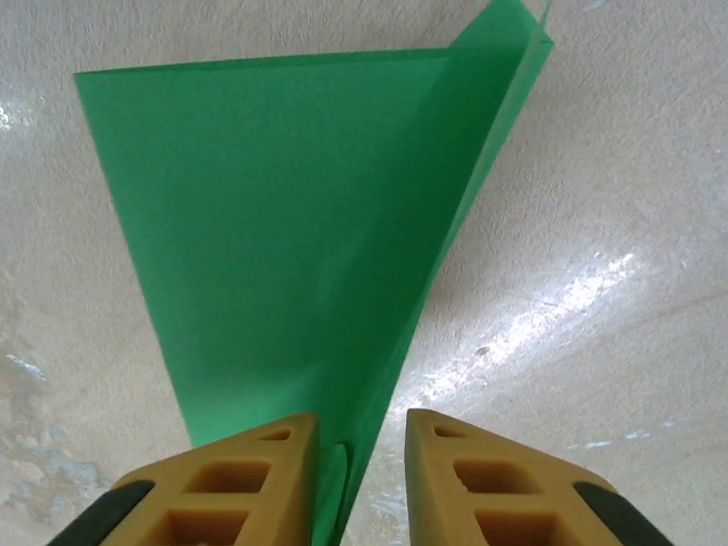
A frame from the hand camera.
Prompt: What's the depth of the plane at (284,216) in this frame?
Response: Its depth is about 10.3 cm.

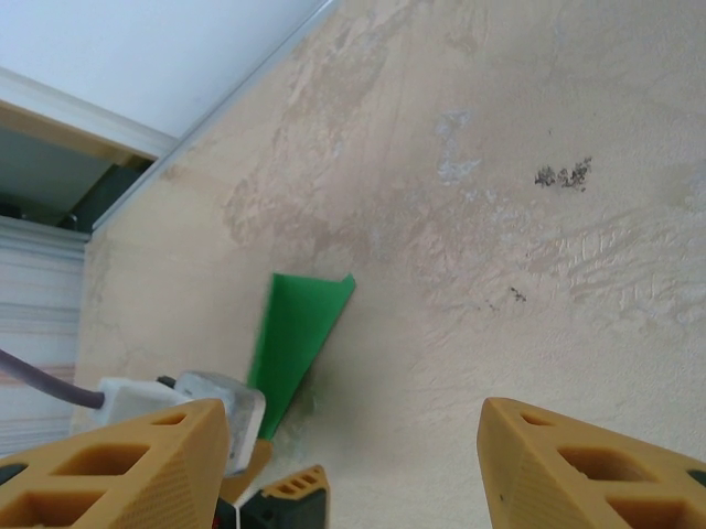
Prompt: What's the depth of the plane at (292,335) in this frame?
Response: Its depth is about 38.1 cm.

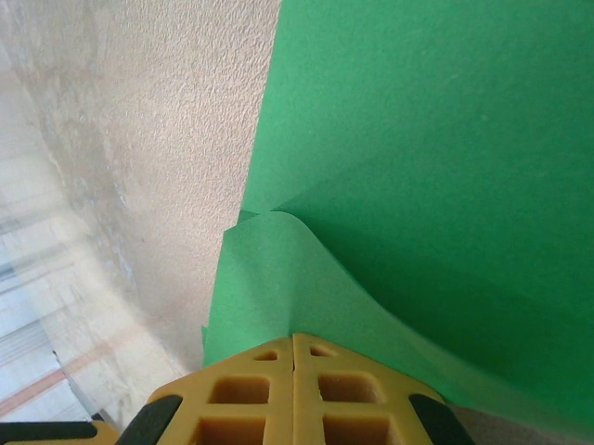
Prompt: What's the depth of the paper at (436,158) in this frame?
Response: Its depth is about 5.3 cm.

